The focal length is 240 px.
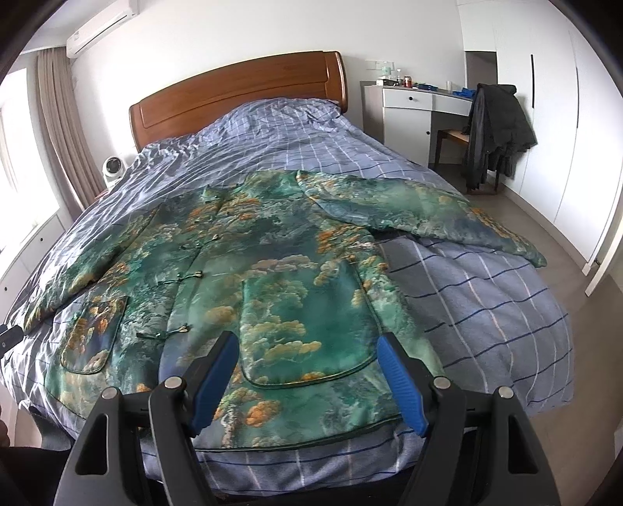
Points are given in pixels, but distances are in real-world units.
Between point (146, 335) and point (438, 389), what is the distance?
0.297m

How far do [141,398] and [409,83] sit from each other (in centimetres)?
223.9

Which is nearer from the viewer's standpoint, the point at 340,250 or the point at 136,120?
the point at 340,250

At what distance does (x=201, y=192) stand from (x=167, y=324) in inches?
16.77

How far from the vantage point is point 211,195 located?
0.527m

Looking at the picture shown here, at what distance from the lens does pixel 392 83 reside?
1.363m

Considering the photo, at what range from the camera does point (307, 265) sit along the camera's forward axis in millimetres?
290

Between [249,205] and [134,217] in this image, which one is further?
[134,217]

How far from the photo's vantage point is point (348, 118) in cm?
176.7

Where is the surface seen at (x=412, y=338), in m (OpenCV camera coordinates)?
(0.094, 0.062, 0.192)

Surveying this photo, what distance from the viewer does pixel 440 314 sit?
23.5 cm

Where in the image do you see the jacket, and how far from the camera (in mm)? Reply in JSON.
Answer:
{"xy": [249, 272], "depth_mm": 293}

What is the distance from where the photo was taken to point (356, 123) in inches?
70.64

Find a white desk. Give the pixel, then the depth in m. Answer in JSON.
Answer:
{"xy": [413, 108], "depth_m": 1.309}

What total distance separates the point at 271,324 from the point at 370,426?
0.132 metres

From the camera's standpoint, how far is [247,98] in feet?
4.740

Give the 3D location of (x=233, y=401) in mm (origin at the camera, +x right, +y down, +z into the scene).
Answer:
(-65, 116, 179)

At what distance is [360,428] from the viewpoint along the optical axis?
0.144 meters

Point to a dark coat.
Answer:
(495, 124)
